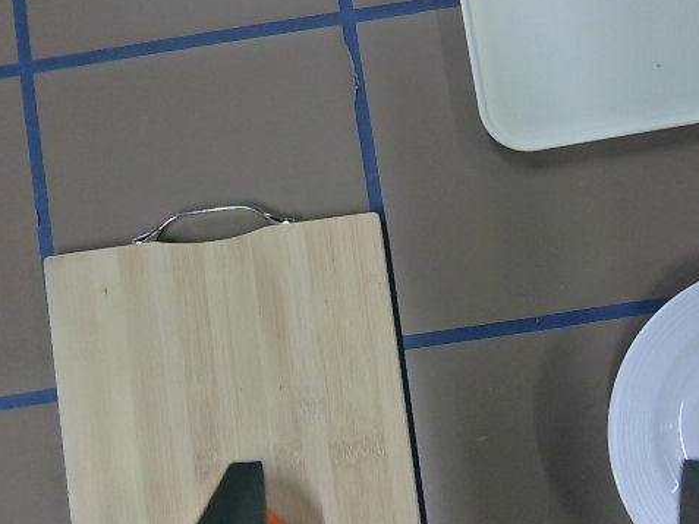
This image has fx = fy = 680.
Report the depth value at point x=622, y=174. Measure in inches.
18.4in
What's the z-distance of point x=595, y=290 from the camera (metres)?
0.469m
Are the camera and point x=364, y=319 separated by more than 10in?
Yes
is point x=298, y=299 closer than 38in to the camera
Yes
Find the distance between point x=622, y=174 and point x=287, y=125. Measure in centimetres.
24.2cm
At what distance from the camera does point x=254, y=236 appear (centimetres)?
48.7cm
